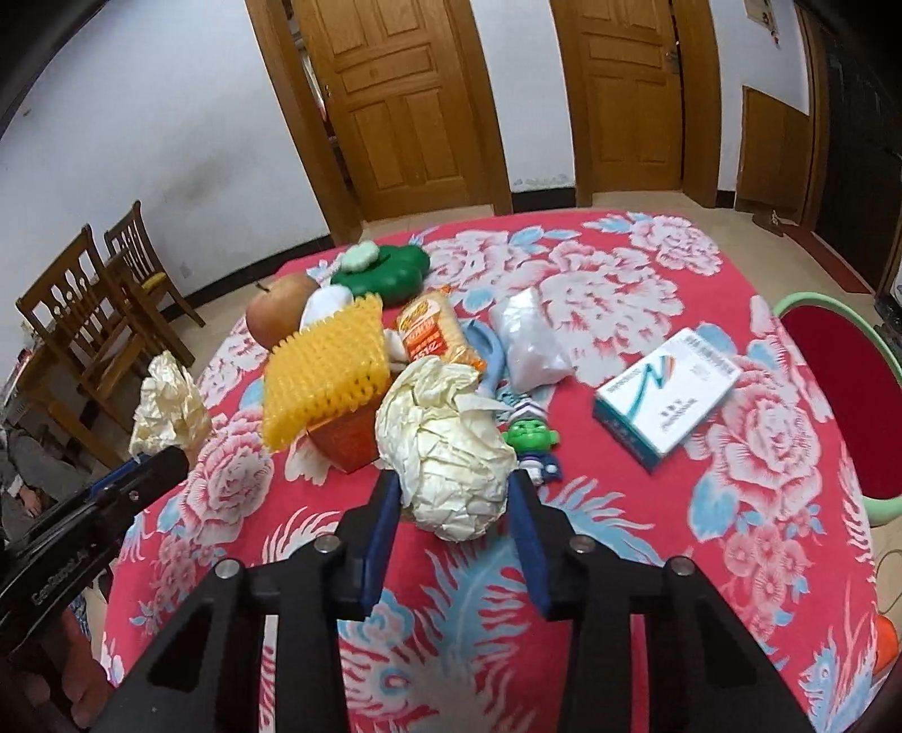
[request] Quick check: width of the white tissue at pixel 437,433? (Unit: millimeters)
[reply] 43 millimeters wide.
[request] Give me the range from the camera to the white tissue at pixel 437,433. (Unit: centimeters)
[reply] Close to 11.5 centimeters.
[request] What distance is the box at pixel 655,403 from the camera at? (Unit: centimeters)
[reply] About 15.3 centimeters from the camera.
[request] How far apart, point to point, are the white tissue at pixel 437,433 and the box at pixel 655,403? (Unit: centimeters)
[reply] Straight line: 11.4 centimeters.
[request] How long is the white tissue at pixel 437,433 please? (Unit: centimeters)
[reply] Maybe 6.8 centimeters.
